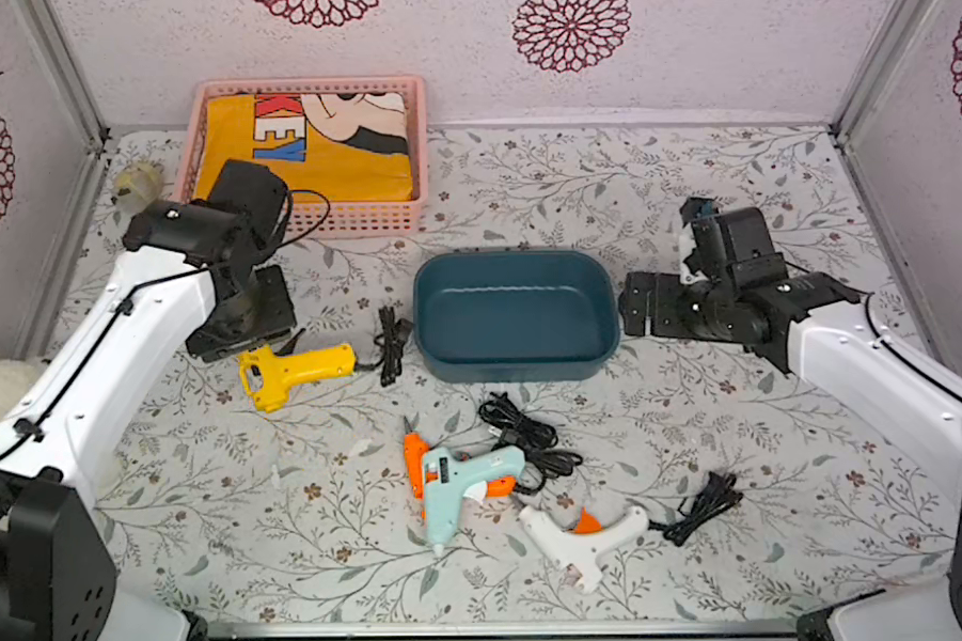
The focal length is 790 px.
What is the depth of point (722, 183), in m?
1.19
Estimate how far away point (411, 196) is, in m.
1.06
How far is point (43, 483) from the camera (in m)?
0.43
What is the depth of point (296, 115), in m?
1.15
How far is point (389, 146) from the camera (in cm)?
112.1
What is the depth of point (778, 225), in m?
1.13
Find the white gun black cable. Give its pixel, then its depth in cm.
(719, 493), 86.8 cm
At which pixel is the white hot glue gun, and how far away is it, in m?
(577, 552), 0.827 m
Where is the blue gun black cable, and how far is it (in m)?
(538, 443), 0.891 m
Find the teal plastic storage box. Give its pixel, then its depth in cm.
(476, 315), 103.1 cm
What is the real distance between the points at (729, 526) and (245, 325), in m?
0.56
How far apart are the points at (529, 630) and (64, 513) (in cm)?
56.0
